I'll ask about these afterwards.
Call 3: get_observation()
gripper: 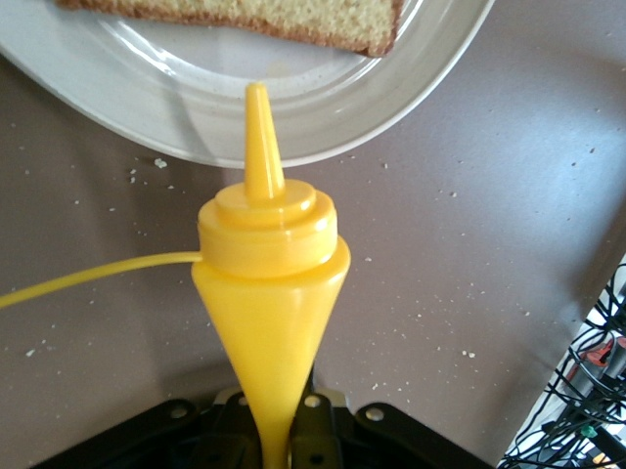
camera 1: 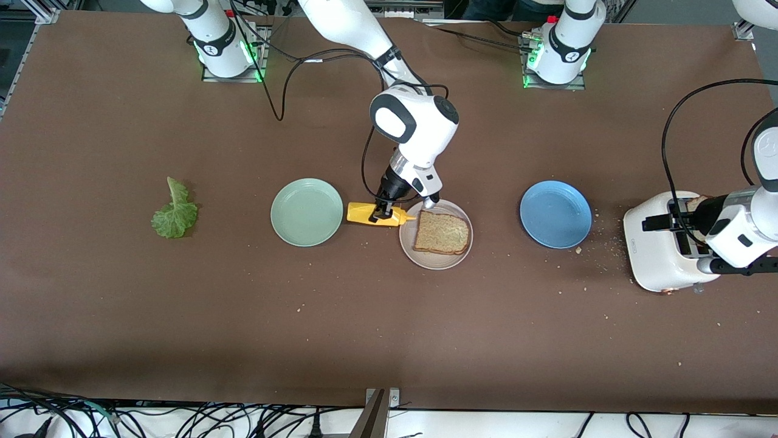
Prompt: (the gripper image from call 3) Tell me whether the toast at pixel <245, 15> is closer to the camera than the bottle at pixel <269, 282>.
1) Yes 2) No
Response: 2)

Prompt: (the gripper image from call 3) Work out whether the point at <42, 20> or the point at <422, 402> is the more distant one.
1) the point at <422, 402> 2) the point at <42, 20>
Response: 1)

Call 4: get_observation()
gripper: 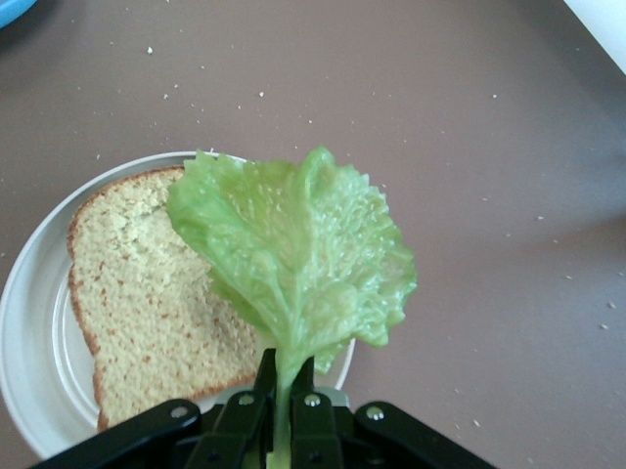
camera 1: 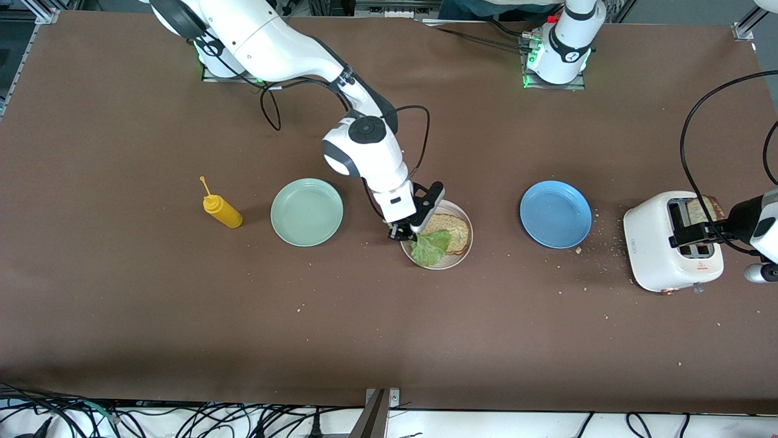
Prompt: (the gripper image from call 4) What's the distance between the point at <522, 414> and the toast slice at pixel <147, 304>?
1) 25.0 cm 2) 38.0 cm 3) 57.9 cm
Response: 1)

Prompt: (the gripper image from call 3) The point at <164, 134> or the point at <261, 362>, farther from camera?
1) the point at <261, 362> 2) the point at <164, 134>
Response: 2)

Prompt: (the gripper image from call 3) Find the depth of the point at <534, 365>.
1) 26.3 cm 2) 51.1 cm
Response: 2)

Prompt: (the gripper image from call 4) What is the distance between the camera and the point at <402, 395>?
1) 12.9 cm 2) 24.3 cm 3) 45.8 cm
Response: 2)

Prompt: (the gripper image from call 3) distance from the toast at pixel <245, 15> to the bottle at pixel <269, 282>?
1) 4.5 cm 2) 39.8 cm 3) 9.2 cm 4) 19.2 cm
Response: 3)

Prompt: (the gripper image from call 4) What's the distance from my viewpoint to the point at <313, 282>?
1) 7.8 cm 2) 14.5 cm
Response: 2)

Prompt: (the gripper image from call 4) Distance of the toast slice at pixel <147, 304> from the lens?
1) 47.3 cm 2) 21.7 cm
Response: 2)

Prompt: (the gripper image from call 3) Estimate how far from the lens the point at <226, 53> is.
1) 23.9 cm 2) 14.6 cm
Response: 2)

